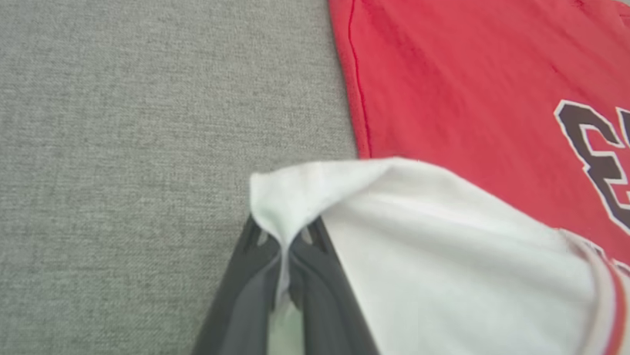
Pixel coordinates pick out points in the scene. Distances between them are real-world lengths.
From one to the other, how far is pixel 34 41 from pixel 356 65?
14.3 cm

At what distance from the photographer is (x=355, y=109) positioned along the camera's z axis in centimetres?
17.3

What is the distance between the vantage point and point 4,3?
144mm

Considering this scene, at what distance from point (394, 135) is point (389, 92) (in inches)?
1.06

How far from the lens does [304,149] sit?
0.512 ft

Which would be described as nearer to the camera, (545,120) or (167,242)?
(167,242)

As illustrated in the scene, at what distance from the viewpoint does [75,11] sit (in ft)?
0.51

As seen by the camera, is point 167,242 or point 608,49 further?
point 608,49

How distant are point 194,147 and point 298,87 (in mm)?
58

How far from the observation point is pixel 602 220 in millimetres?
193

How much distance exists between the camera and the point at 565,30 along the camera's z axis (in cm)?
27.8

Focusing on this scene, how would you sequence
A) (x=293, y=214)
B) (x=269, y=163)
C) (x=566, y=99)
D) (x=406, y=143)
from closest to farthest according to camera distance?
(x=293, y=214), (x=269, y=163), (x=406, y=143), (x=566, y=99)

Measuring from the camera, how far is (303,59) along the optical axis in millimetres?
182

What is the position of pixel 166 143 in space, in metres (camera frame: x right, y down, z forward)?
(-0.056, -0.013, 0.137)

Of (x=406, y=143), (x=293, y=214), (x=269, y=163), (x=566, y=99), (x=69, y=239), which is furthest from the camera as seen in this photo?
(x=566, y=99)

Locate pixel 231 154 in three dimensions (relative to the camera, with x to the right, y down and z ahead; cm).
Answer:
(-3.2, -0.9, 14.4)

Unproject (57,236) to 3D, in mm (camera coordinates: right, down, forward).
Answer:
(-81, 19, 110)

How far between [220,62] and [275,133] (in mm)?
43

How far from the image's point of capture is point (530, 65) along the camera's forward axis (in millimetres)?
241

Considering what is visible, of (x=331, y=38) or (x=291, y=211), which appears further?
(x=331, y=38)

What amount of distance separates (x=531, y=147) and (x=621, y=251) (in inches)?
2.41

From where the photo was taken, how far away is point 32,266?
104 mm

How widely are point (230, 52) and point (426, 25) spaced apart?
12.0 cm
